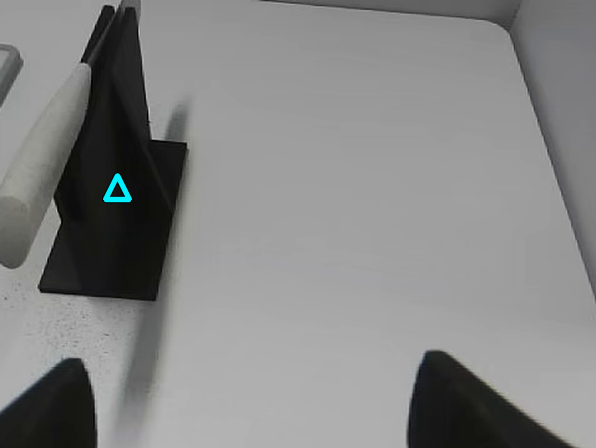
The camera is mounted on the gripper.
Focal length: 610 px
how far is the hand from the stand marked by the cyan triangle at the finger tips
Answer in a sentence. The stand marked by the cyan triangle is 29.7 cm away.
